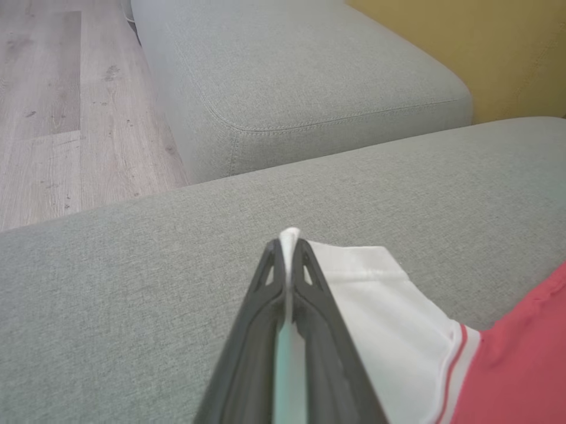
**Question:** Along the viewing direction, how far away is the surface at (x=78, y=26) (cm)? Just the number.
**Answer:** 144.2

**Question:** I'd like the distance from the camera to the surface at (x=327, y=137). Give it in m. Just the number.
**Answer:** 0.447

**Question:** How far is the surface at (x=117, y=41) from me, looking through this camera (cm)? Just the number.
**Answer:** 135.5

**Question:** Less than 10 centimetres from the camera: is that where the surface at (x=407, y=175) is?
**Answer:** no

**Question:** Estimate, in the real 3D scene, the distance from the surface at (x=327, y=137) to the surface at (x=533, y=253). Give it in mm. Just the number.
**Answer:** 298

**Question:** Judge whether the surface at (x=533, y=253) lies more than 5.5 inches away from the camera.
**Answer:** yes

